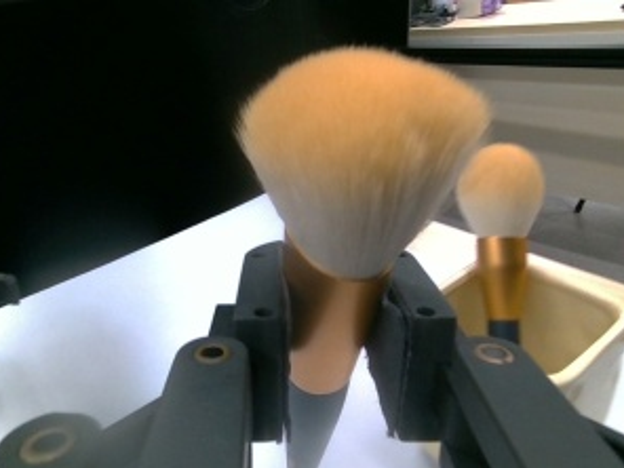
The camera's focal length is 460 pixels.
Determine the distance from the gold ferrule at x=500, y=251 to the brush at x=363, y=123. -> 0.208 m
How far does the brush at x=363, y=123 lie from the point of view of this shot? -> 0.065 m
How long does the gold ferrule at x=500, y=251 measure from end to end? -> 0.043 m
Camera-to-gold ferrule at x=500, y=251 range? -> 0.244 m
